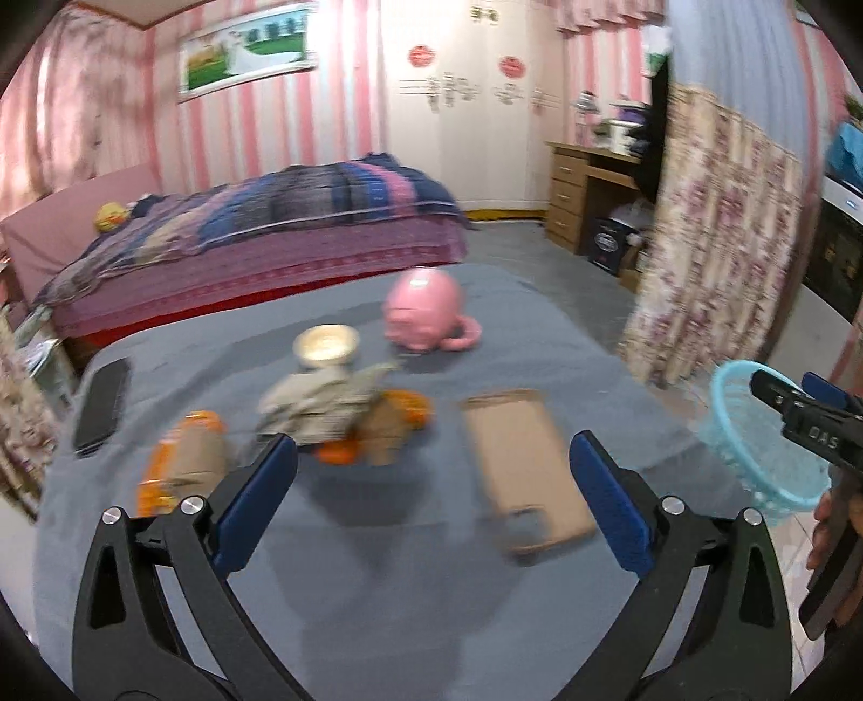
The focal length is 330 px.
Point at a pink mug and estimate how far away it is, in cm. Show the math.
Position in the image: (424, 315)
Edges: (430, 267), (433, 349)
Apparent size = sqrt((433 - 430)^2 + (349 - 267)^2) = 82 px
Physical size: about 8.8 cm
Depth = focal length * physical size / apparent size = 330 * 8.8 / 82 = 35.4 cm
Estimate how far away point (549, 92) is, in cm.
210.6
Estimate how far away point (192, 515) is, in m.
0.056
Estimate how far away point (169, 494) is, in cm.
18.6
